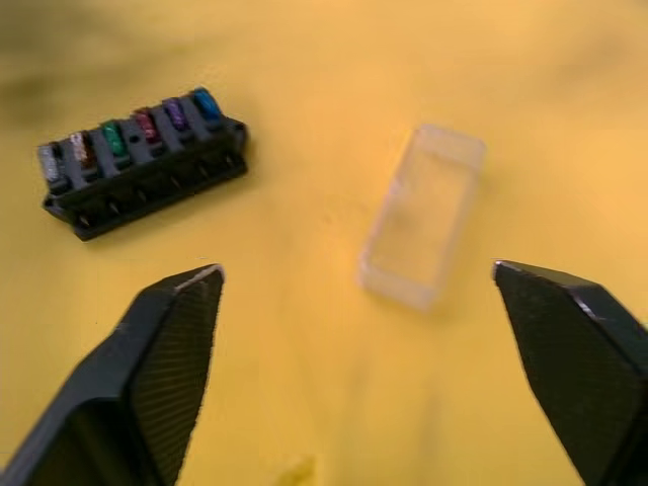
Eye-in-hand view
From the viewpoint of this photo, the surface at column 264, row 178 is 21.9 cm away.
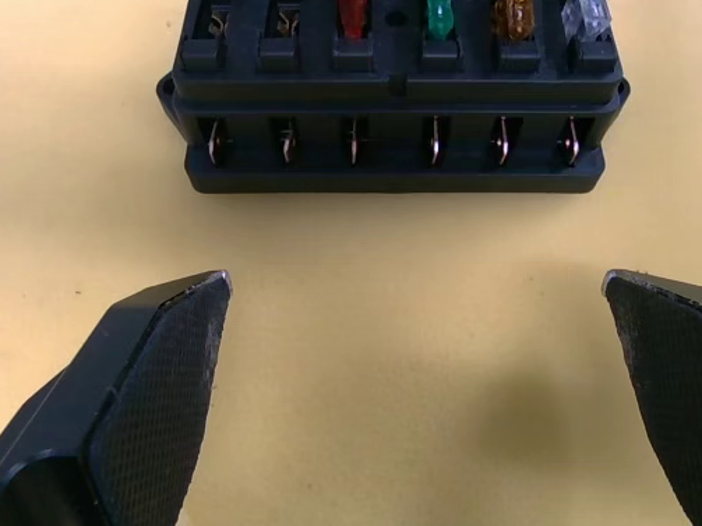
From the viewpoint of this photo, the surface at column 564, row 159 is 11.8 cm away.
